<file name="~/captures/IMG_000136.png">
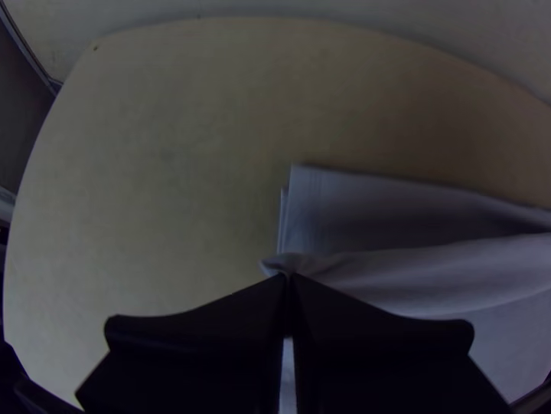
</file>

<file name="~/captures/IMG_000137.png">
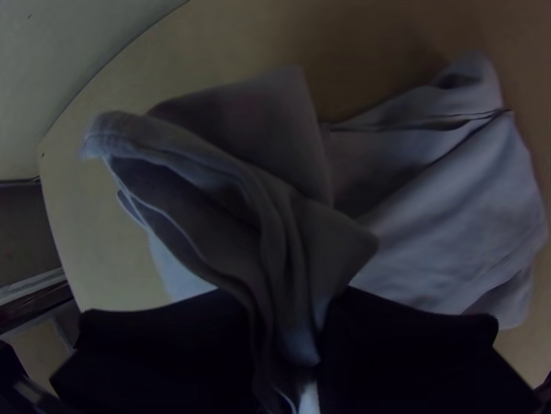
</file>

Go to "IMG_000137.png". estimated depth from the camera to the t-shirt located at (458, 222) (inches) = 6.3
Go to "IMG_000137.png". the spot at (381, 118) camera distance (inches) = 7.0
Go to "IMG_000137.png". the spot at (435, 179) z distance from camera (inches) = 6.2
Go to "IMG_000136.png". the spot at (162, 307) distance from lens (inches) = 6.2
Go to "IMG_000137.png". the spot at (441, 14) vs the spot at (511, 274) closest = spot at (511, 274)
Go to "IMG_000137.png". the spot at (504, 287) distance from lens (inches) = 5.7
